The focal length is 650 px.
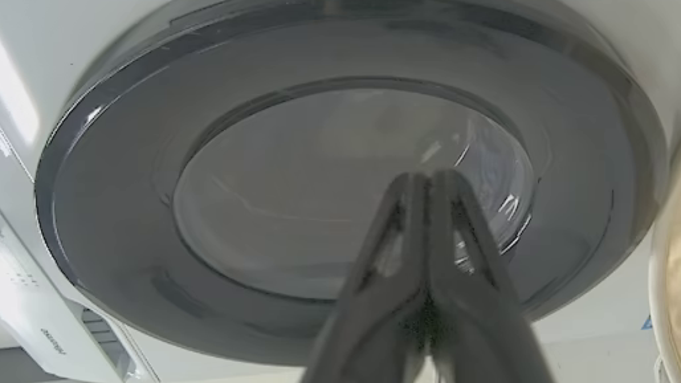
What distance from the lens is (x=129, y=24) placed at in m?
0.41

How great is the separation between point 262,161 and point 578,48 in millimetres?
271

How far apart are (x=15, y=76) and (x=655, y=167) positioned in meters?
0.45

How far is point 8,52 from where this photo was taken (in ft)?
1.40

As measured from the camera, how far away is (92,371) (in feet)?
2.54

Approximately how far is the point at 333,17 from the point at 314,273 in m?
0.35

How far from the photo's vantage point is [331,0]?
34.8cm

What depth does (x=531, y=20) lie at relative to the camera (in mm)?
356

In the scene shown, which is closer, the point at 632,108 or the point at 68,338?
the point at 632,108

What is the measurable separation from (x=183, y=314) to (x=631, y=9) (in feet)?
1.53

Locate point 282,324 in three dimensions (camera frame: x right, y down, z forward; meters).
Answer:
(-0.053, 0.127, 0.675)

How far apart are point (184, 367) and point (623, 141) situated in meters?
0.54

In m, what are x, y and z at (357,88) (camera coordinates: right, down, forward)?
(0.011, -0.067, 0.427)

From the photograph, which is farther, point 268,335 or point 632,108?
point 268,335

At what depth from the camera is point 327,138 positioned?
52.9cm

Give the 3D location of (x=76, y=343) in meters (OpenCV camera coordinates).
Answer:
(-0.265, 0.152, 0.734)

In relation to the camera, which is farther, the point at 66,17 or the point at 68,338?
the point at 68,338

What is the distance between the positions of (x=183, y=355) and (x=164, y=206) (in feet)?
0.92

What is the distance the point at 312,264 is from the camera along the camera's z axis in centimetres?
65.7

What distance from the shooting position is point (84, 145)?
1.454 ft

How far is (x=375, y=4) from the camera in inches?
13.76
